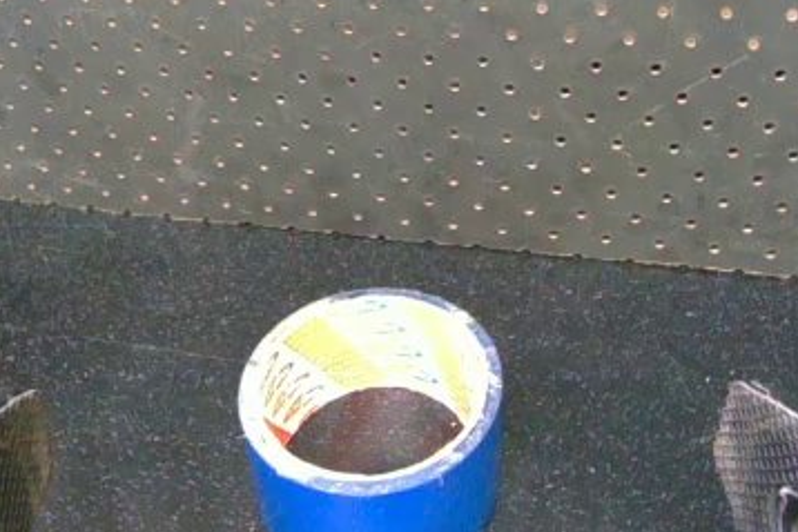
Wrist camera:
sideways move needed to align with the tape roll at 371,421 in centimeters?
0.8 centimetres to the left
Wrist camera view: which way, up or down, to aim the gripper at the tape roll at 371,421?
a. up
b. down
b
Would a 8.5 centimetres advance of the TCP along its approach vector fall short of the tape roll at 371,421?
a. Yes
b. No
a
